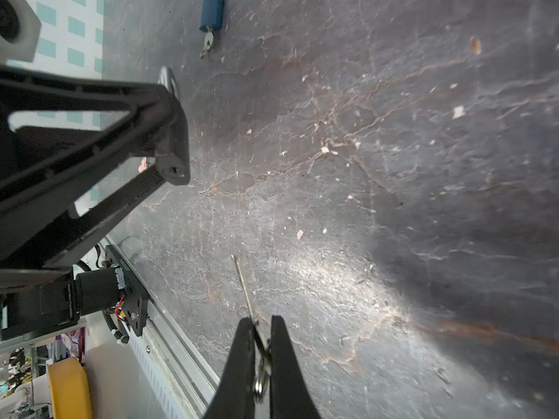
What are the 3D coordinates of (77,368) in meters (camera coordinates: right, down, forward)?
(-0.519, 0.381, 0.576)

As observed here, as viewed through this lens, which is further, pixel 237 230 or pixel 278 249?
pixel 237 230

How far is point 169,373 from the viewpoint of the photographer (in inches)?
11.55

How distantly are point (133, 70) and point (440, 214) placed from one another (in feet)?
1.45

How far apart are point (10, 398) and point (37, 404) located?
0.09 metres

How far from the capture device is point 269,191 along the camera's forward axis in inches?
7.02

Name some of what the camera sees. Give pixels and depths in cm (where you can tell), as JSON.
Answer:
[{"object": "key ring", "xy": [260, 379]}, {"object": "blue tag", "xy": [212, 14], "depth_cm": 20.1}]

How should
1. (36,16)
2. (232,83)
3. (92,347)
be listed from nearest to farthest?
(36,16), (232,83), (92,347)

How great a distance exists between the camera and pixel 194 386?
0.26m

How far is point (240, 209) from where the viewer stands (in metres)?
0.20

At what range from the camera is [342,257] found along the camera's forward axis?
144mm

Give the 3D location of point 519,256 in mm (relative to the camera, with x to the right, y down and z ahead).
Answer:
(92, 17, 98)

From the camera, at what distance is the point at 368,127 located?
131 millimetres

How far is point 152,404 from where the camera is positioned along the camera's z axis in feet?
1.10

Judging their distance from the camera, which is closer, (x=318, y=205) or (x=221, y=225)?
(x=318, y=205)

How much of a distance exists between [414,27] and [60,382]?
83.9cm

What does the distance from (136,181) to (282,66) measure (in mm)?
123

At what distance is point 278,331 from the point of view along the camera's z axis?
8.3 centimetres
